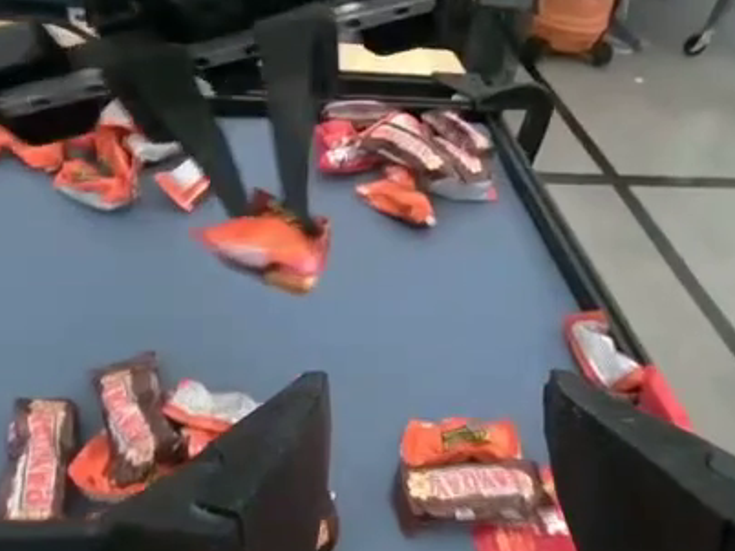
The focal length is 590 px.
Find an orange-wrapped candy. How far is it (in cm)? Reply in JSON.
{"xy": [454, 440], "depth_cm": 36.3}
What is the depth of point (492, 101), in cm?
65.4
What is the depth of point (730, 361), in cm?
169.6
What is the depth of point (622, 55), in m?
3.168
